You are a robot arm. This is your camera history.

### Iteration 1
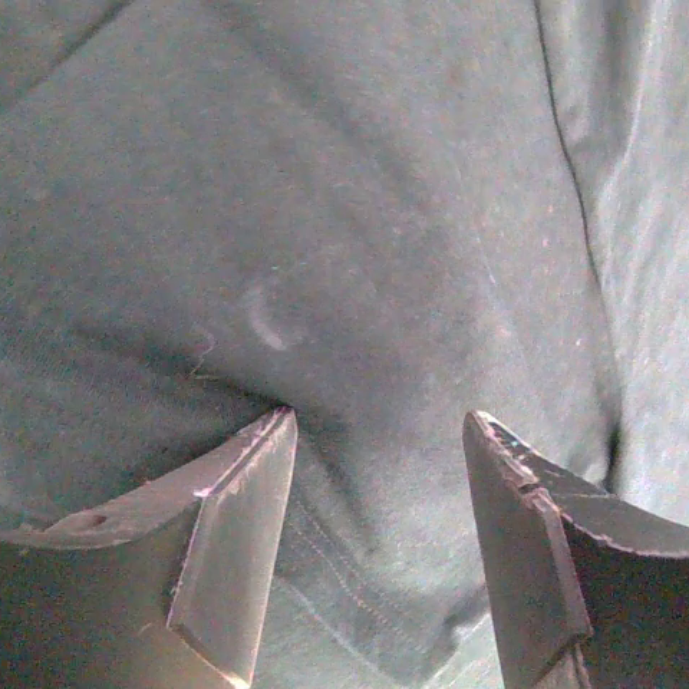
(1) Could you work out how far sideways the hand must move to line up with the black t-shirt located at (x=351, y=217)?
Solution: left: 0.007 meters

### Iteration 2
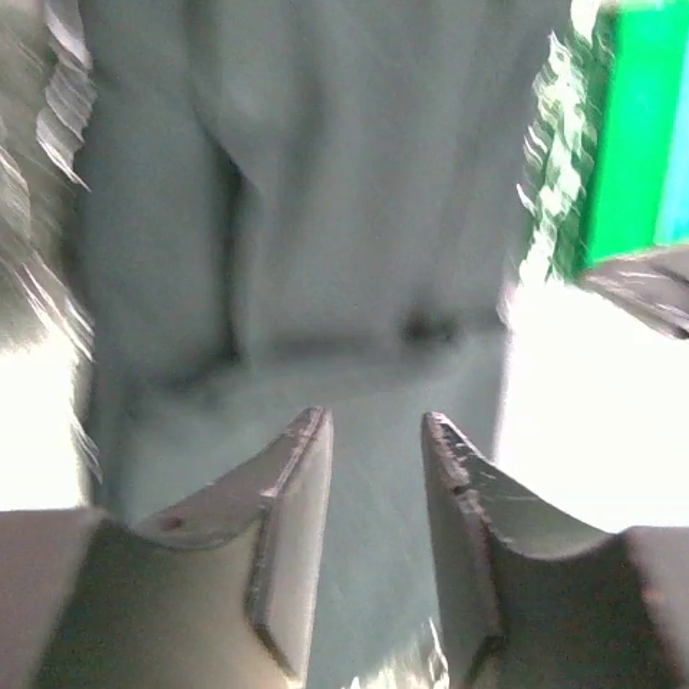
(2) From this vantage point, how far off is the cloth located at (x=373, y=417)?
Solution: ~0.311 meters
